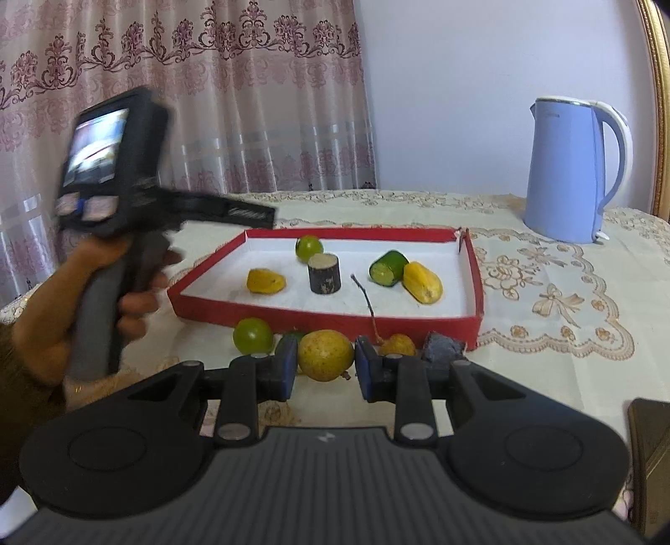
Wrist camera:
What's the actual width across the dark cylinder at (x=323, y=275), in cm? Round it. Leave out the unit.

3

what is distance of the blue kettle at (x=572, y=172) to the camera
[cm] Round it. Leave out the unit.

35

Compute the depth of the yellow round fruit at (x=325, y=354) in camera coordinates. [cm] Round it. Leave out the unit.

13

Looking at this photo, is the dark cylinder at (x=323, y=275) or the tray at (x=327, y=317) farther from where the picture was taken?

dark cylinder

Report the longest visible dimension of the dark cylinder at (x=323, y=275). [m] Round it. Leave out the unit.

0.05

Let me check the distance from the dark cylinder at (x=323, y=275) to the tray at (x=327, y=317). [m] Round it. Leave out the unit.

0.08

